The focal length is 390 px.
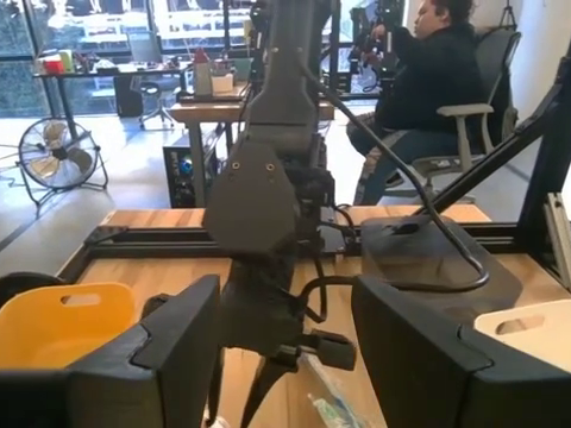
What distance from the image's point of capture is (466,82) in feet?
5.977

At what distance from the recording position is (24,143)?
9.357ft

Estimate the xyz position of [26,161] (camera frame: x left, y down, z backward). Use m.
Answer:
(2.025, -0.415, -2.859)

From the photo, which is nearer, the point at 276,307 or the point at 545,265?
the point at 276,307

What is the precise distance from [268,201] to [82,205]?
119.01 inches

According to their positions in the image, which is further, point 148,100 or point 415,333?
point 148,100

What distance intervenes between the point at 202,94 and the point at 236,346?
1851 millimetres

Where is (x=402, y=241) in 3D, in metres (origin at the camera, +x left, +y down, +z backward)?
(-0.176, 0.043, -0.597)

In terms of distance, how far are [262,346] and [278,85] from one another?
0.237 meters

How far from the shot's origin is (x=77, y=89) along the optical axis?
4.212 meters

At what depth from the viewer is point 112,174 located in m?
3.415

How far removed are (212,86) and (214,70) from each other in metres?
0.103

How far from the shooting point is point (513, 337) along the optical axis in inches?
16.60

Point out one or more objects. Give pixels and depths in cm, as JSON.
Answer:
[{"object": "seated person", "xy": [434, 71], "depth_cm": 178.7}]

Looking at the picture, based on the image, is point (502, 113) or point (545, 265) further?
point (502, 113)

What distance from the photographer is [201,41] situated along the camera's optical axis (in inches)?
156.72

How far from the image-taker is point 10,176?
11.105ft

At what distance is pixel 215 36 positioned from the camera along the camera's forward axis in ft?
13.013
